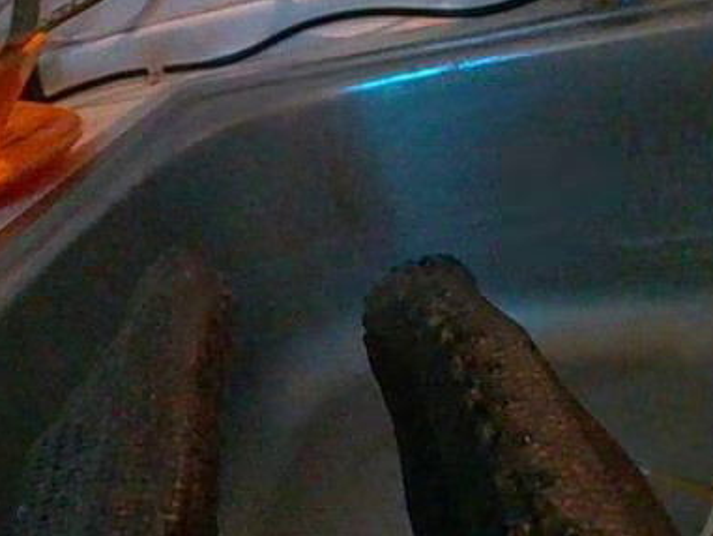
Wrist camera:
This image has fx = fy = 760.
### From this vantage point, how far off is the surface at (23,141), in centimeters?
about 37.5 centimeters

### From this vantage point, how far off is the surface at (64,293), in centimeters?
about 27.5 centimeters

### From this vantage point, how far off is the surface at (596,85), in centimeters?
about 37.5 centimeters

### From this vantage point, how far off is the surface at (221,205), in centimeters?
about 37.5 centimeters

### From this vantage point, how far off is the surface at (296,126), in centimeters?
about 39.3 centimeters

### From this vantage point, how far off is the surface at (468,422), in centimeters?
about 7.2 centimeters

